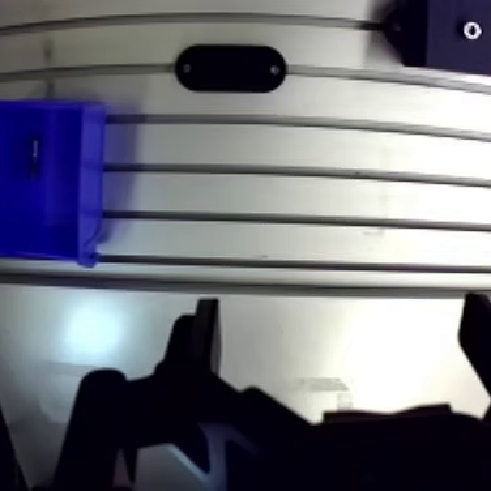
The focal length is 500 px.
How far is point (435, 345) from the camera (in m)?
0.56
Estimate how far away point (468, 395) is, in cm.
58.6
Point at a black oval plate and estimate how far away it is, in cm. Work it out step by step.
Pixel: (216, 67)
Opposite edges: (175, 68), (286, 68)
Size in pixels = 286 − 175 = 111 px
Actual size ≈ 10.4 cm
Depth = focal length × actual size / size in pixels = 500 × 10.4 / 111 = 46.8 cm
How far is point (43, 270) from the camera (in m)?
0.54
